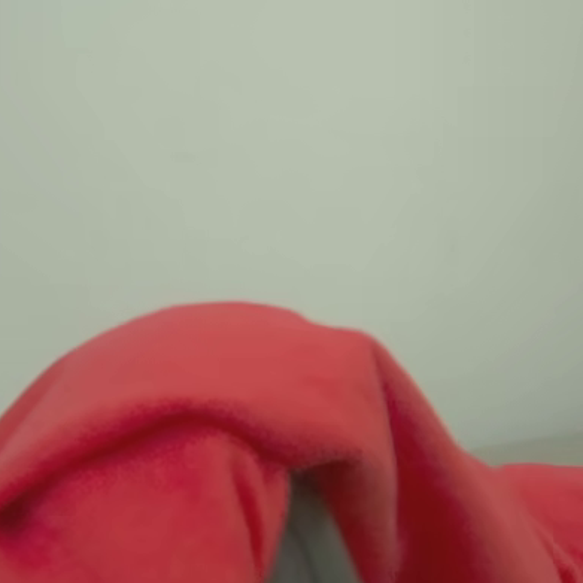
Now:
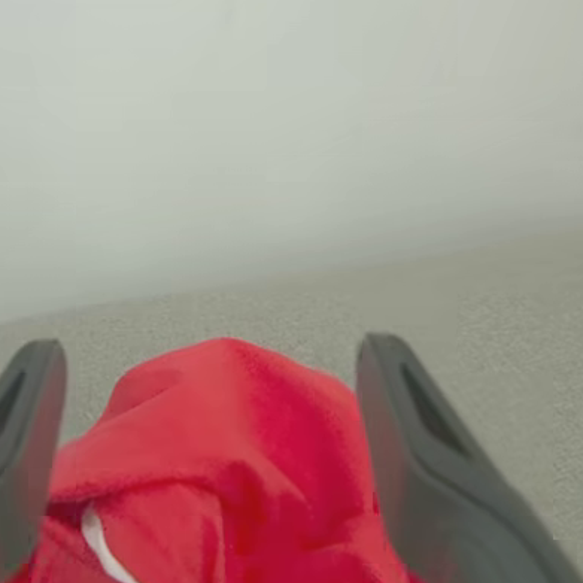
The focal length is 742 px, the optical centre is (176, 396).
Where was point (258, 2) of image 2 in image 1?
[417, 262]
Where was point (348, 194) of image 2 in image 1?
[506, 410]
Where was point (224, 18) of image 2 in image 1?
[390, 275]
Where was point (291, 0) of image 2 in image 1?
[442, 259]
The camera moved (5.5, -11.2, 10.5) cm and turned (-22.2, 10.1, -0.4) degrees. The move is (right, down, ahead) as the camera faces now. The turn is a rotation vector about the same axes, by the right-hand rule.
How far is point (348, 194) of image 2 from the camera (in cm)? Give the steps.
Match in image 1: (506, 410)
Lens distortion: small
Without the rotation = (506, 410) rotated by (22.2, -10.1, 0.4) degrees = (376, 119)
Shift in y = 119 − 194 = -75 px
Pixels from centre = 119 − 396 = -277 px
Depth = (focal length × move down − pixels from centre × move ahead) / shift = (742 × (-11.2) − (-277) × 10.5) / (-75) = (-8310.4 − (-2908.5)) / (-75) = -5401.9 / (-75) = 72.0 cm
